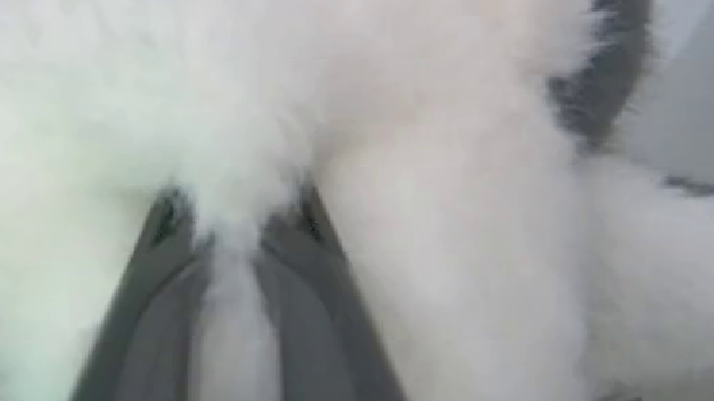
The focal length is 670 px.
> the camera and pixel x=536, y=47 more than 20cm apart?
no
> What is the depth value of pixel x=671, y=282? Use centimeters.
approximately 15.5cm
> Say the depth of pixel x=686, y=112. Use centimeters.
approximately 31.9cm
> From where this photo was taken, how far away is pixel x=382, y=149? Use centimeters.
approximately 10.4cm
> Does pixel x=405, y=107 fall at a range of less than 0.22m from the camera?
yes
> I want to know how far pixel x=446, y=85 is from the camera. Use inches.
approximately 4.4in
